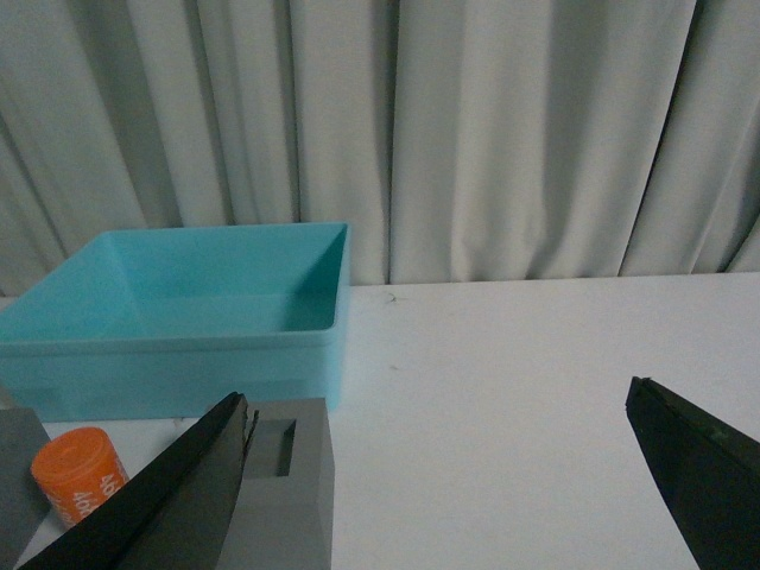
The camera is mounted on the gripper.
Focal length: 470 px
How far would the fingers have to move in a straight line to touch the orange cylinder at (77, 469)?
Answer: 30.5 centimetres
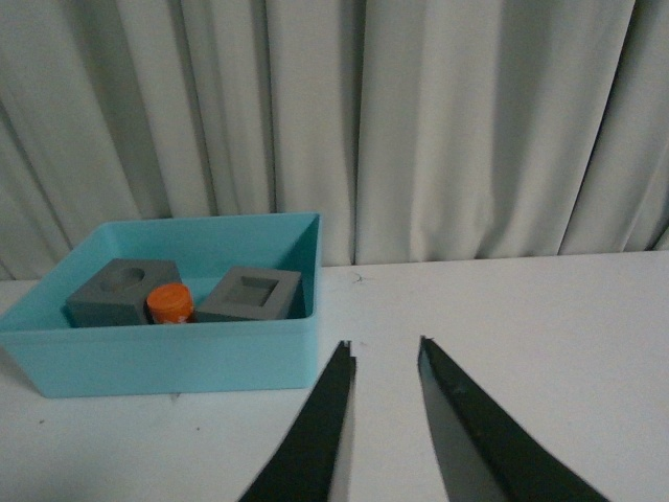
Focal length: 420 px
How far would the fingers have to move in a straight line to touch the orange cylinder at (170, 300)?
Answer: 40.6 centimetres
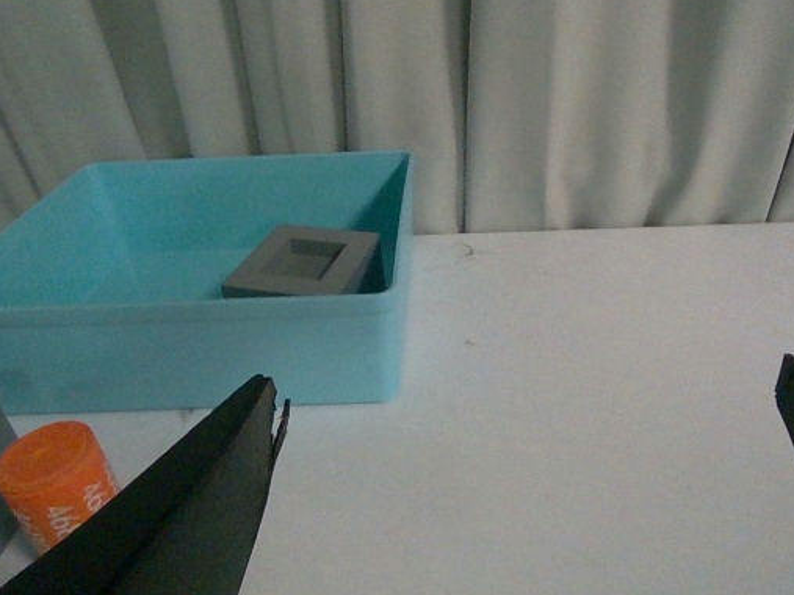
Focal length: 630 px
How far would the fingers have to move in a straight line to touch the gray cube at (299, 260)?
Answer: 40.7 centimetres
